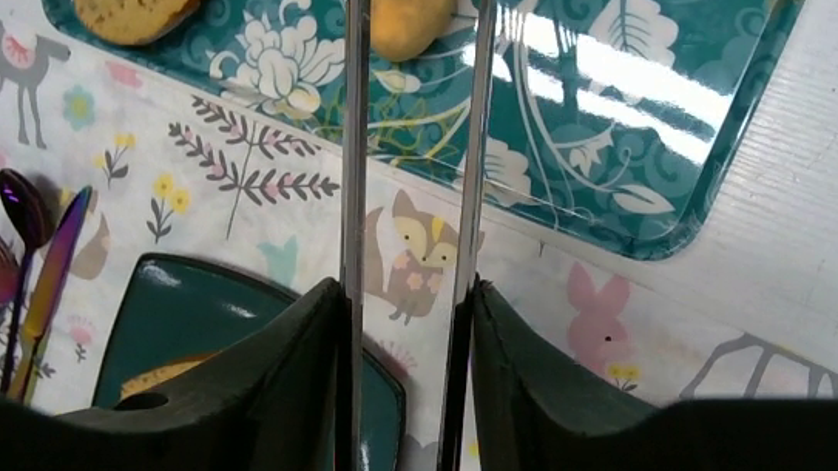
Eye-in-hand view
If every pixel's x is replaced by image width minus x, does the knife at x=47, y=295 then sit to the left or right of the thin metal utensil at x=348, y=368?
Right.
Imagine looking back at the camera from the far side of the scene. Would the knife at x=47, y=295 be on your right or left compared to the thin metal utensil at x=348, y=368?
Right.
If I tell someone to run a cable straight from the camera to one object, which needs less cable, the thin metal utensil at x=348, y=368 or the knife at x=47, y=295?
The thin metal utensil.
